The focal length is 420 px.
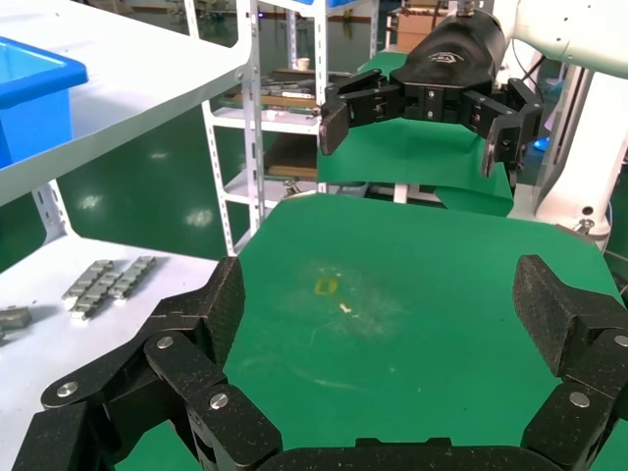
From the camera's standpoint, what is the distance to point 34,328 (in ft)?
1.985

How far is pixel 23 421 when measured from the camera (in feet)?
1.640

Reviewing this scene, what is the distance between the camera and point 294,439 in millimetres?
437

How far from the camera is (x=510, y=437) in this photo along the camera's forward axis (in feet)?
1.388

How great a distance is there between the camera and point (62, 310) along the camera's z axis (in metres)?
0.629
